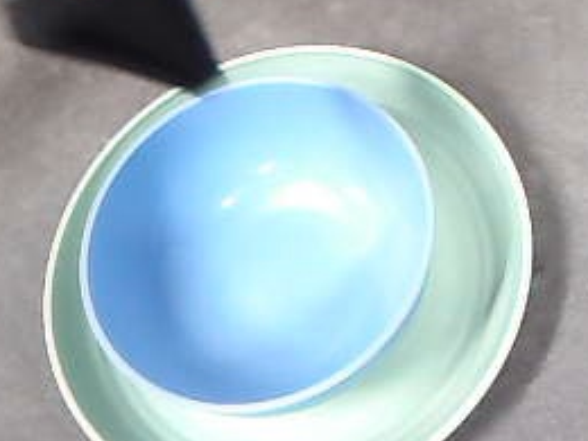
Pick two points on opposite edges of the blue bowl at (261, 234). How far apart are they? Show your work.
Real size ≈ 12.7 cm
Opposite edges: (257, 82), (257, 410)
Size in the image = 410 - 82 = 328 px
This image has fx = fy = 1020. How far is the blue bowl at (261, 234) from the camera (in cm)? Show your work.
Distance from the camera = focal length * real size / size in the image = 1020 * 12.7 / 328 = 39.5 cm
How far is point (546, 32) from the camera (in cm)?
45.6
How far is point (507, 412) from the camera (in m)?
0.374
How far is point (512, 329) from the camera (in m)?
0.364
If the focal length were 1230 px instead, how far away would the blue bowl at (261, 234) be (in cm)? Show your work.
Distance from the camera = focal length * real size / size in the image = 1230 * 12.7 / 328 = 47.6 cm
